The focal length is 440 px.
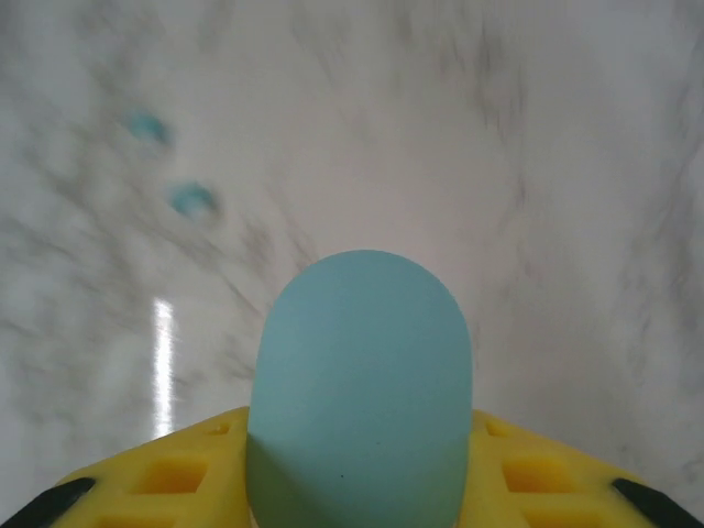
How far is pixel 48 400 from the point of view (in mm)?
207

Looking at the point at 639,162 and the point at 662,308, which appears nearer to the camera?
the point at 662,308

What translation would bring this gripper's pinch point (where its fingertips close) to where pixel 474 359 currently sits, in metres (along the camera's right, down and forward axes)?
(0.055, 0.006, 0.103)

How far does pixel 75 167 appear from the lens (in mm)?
258

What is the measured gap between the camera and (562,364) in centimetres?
19.2

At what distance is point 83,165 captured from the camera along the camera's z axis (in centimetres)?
25.9

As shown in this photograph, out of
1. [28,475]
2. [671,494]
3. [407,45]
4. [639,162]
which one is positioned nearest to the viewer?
[671,494]

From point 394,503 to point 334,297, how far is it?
37mm

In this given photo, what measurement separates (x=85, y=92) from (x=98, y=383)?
0.19 meters

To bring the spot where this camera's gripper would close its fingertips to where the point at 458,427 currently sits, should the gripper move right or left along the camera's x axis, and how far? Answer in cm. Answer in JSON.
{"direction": "right", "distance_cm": 1.8}

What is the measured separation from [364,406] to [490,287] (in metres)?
0.15

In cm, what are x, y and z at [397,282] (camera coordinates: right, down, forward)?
(0.9, 0.3, 8.2)

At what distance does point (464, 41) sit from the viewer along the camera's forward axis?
0.880ft

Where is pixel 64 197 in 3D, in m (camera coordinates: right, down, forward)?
(-0.168, -0.041, 0.251)

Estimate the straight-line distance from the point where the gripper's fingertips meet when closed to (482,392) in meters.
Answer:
0.12

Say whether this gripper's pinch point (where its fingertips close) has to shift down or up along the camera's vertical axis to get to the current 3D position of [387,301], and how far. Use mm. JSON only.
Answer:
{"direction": "up", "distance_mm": 29}

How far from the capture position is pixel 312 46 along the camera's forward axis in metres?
0.28

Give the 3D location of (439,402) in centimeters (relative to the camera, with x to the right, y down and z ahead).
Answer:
(1.6, 2.4, 7.7)

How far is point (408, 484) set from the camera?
7.4 cm

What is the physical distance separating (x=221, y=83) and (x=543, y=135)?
0.20 m

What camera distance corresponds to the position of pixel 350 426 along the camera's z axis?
0.07 metres

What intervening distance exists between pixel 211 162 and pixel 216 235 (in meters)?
0.05

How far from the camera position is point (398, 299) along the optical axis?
0.08 meters

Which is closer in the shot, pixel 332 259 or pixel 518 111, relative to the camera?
pixel 332 259

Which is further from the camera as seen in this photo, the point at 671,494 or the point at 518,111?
the point at 518,111

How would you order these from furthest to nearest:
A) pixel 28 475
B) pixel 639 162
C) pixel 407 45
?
pixel 407 45
pixel 639 162
pixel 28 475

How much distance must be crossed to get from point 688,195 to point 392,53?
0.18 m
